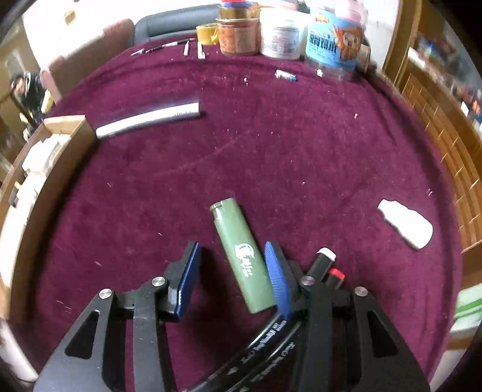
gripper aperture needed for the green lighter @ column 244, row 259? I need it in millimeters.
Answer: A grasp on the green lighter @ column 244, row 259 requires a jaw opening of about 20 mm.
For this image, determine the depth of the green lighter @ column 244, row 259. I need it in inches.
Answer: In this image, the depth of the green lighter @ column 244, row 259 is roughly 4.3 in.
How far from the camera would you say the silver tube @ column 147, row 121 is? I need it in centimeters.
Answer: From where the picture was taken, the silver tube @ column 147, row 121 is about 18.6 cm away.
